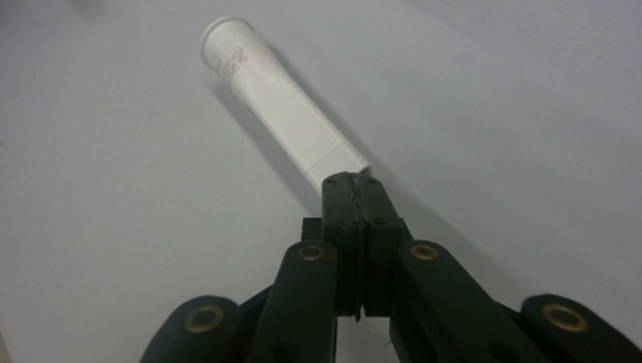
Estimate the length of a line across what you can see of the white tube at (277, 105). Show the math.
Actual size ~ 1.8 cm
Edges: (260, 120), (298, 88)
Apparent size = sqrt((298 - 260)**2 + (120 - 88)**2) = 50 px
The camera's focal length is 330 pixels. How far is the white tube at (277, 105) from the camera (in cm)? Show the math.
Depth = focal length * actual size / apparent size = 330 * 1.8 / 50 = 11.9 cm
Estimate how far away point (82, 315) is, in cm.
13.6
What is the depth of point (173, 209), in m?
0.142
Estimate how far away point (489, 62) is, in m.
0.130
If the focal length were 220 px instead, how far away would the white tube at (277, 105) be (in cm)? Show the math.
Depth = focal length * actual size / apparent size = 220 * 1.8 / 50 = 7.9 cm
